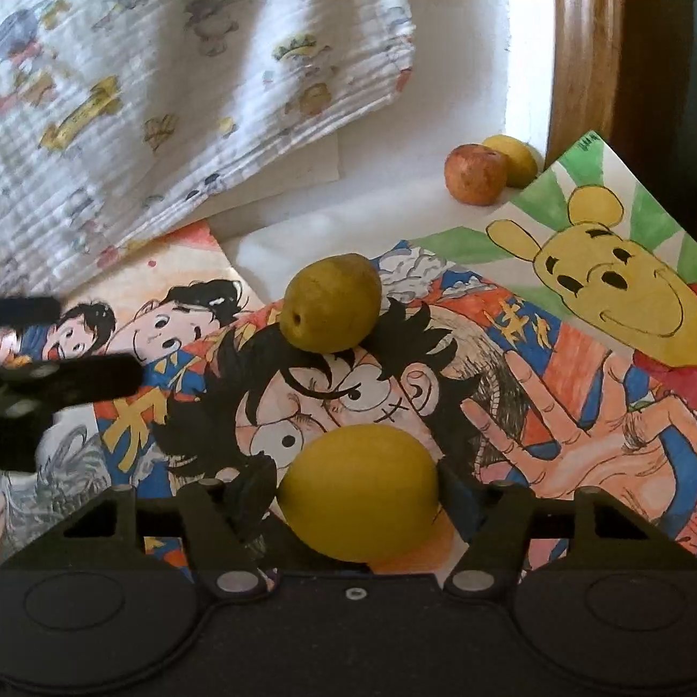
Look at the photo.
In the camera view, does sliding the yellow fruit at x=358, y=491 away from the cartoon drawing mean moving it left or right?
Left
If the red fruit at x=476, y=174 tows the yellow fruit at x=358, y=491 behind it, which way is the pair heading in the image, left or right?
Right
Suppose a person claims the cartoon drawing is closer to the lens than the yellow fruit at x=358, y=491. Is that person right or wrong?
Wrong
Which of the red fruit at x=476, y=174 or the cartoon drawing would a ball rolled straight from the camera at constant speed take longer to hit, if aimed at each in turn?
The red fruit
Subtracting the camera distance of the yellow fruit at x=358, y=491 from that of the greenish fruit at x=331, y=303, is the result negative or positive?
Positive
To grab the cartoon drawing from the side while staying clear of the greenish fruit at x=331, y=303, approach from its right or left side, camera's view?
Right
